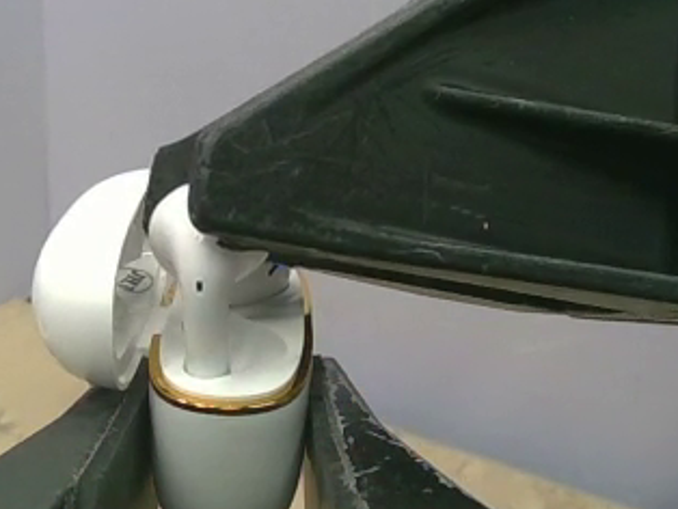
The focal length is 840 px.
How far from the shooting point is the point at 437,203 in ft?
0.364

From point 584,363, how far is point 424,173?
0.615 meters

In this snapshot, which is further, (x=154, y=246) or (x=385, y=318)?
(x=385, y=318)

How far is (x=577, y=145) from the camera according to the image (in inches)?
4.70

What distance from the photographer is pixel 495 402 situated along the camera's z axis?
73.3cm

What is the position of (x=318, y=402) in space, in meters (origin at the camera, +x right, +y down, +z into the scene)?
(-0.003, 0.021, 0.120)

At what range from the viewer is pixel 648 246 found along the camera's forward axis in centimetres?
12.4

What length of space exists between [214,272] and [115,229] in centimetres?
1.5

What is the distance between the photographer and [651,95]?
0.126 metres

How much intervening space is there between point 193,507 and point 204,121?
0.688 metres

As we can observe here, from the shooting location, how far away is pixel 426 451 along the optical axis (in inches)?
27.61

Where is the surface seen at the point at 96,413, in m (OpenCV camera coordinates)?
(-0.032, 0.021, 0.110)

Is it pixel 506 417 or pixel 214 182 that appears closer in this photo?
pixel 214 182

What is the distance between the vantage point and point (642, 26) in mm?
126

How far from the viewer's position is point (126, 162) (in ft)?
2.726

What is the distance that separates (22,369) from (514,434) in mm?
438

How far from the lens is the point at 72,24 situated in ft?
2.649

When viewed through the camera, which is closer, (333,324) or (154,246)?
(154,246)

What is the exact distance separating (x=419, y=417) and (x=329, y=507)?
2.297 ft

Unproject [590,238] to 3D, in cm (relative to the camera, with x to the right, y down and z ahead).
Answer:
(3.5, -0.2, 12.0)

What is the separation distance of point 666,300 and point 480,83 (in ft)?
0.125
